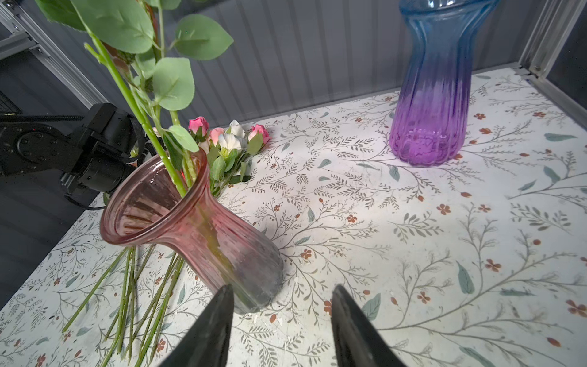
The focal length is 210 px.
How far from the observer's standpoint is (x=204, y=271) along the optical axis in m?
0.210

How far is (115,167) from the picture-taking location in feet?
1.044

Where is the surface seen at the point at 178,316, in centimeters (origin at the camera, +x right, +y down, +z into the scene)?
(-18.2, 19.6, 32.0)

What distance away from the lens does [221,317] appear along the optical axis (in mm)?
73

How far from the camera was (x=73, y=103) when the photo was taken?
62.3 cm

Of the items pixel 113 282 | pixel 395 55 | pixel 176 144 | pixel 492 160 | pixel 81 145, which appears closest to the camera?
pixel 176 144

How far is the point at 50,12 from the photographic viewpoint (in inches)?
5.44

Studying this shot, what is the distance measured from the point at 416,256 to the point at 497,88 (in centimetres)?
38.6

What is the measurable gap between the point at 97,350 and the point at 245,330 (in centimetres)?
26.1

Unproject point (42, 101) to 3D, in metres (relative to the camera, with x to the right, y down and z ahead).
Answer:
(-0.734, -0.224, 0.555)

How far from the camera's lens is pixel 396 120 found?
35.6cm

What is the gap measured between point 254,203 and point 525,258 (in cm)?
38.6

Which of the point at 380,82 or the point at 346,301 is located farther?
the point at 380,82

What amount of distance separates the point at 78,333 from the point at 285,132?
0.553 metres

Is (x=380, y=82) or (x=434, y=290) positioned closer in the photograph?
(x=434, y=290)

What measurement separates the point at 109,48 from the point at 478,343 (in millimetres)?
398

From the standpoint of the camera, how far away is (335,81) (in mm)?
560

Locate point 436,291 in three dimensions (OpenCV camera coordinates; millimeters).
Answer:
(168, 119, 256)

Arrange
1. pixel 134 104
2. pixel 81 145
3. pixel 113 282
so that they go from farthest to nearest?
pixel 113 282
pixel 81 145
pixel 134 104

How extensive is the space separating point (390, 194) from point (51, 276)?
0.757 meters

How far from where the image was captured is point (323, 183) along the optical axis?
404 mm

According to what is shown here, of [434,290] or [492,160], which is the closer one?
[434,290]

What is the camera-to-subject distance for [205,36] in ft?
0.472
